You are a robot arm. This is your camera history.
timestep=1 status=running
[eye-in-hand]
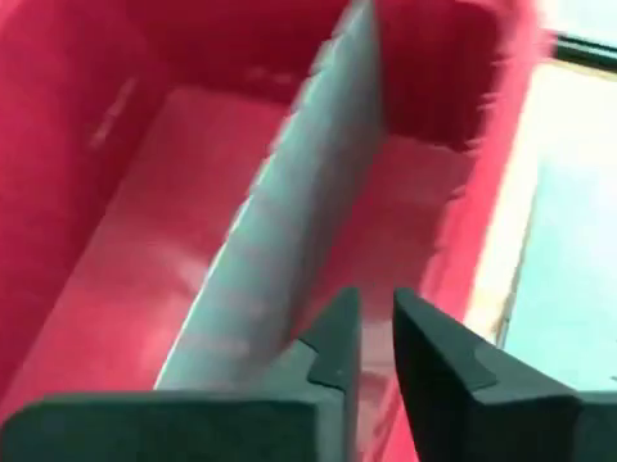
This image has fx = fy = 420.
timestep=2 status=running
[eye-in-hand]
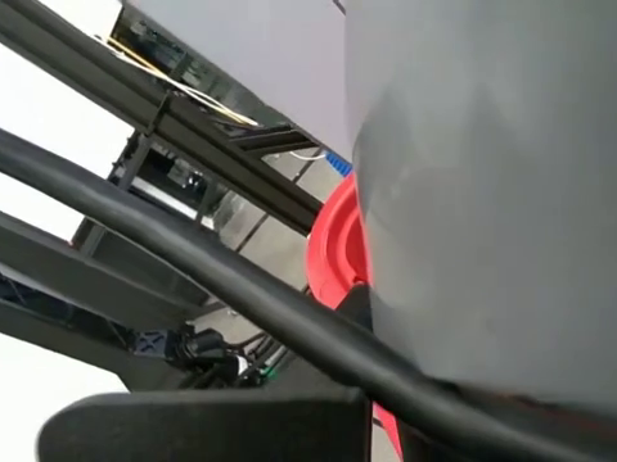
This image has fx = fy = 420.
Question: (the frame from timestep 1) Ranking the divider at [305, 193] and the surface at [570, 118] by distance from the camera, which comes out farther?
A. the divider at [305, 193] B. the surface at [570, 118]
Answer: B

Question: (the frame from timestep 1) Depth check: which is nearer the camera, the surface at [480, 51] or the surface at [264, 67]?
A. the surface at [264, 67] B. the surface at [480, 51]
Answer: B

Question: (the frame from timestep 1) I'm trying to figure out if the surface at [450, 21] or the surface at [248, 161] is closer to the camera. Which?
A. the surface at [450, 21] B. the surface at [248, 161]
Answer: A

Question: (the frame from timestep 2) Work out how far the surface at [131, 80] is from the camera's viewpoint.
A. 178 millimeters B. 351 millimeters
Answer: B

